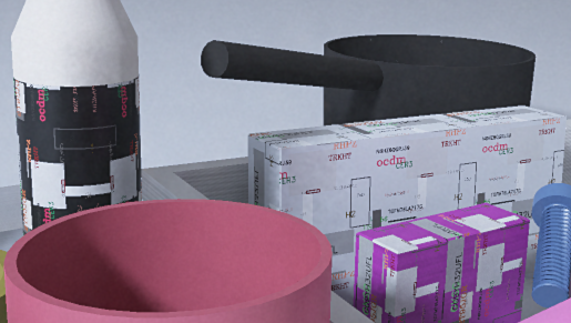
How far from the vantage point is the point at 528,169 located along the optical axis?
483 millimetres

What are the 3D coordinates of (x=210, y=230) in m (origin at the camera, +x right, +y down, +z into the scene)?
(-0.024, 0.022, 0.297)

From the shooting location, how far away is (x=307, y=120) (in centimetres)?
88.5

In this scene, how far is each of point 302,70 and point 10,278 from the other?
35.9 centimetres

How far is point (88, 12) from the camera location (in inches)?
17.15

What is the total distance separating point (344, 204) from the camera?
1.421ft

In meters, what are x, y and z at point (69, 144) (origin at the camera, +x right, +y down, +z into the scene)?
(-0.103, -0.008, 0.443)

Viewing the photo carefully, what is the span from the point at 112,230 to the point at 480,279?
0.595ft

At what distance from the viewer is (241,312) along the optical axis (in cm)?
21.9

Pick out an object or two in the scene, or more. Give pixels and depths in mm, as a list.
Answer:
- box (444,280): 386 mm
- bolt (556,240): 395 mm
- bottle (74,80): 436 mm

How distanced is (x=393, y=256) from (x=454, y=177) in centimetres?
10.5

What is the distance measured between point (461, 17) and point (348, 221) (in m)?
1.42

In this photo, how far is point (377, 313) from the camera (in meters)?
0.38

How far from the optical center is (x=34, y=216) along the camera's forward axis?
46.0cm

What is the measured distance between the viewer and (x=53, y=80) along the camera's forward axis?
435mm
